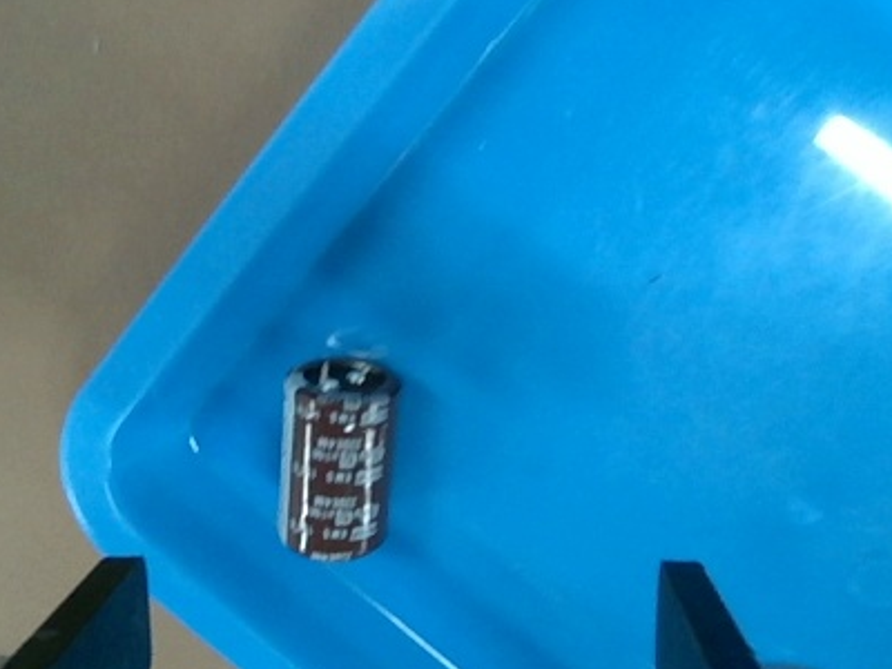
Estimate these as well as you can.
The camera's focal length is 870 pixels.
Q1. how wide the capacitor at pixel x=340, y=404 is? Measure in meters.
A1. 0.027

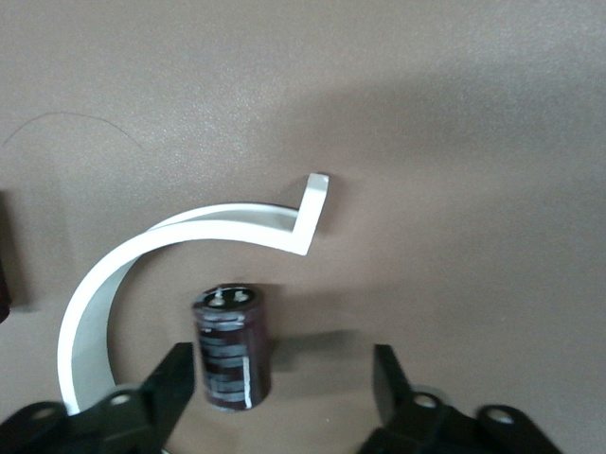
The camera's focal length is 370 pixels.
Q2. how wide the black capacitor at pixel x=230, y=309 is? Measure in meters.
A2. 0.026

